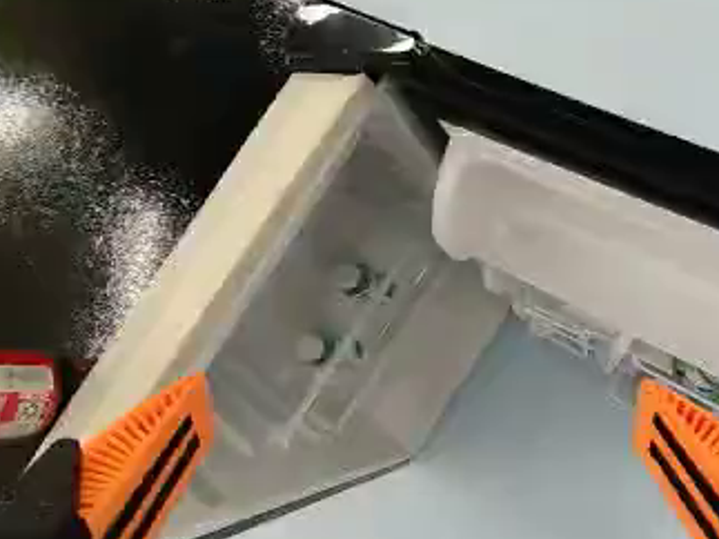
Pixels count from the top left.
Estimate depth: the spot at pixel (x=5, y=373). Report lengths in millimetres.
359
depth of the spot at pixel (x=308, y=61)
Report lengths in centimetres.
35.7
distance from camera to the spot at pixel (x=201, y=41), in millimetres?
413
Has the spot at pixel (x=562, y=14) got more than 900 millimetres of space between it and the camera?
Yes.
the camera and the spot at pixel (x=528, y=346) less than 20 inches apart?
No.
